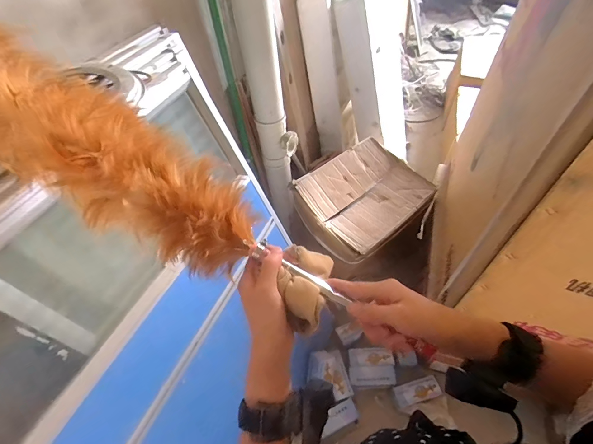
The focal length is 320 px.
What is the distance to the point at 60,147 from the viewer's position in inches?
15.08

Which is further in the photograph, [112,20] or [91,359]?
[112,20]

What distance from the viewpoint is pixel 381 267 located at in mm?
1556

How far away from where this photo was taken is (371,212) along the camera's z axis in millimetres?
1357

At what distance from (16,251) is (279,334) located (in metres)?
0.451

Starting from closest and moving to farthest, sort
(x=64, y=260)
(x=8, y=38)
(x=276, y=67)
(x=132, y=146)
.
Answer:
(x=132, y=146), (x=8, y=38), (x=64, y=260), (x=276, y=67)

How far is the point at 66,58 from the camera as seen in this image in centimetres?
66.1

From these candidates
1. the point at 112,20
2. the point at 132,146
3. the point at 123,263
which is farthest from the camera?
the point at 112,20

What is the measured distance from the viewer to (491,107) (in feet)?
3.471

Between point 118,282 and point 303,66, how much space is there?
47.25 inches

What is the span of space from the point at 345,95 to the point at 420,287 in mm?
968

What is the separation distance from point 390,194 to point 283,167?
0.482 m

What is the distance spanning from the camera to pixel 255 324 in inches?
13.63

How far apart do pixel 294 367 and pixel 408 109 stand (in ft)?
7.255

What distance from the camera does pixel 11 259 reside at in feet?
1.680

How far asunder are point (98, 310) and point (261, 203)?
47.3cm

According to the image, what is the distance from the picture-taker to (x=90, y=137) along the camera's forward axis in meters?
0.391

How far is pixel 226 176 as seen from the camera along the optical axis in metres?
0.847

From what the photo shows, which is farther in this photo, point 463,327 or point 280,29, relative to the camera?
point 280,29

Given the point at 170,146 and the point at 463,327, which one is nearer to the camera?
the point at 463,327

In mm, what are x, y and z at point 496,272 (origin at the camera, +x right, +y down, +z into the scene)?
(436, 109, 674)

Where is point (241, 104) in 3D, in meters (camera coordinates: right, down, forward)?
(-0.203, -0.441, 1.248)

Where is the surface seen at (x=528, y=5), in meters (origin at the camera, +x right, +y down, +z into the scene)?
(0.639, -0.595, 0.880)
